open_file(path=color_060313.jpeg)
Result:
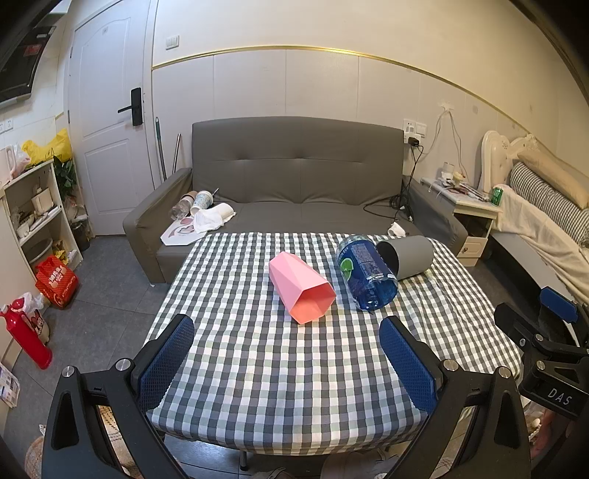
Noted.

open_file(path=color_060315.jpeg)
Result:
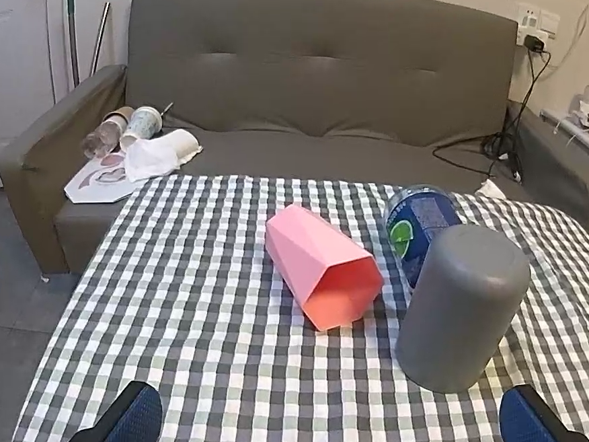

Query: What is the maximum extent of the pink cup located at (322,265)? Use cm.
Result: 10.9
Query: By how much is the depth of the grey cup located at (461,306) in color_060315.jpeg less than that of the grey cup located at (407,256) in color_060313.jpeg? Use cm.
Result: 9.5
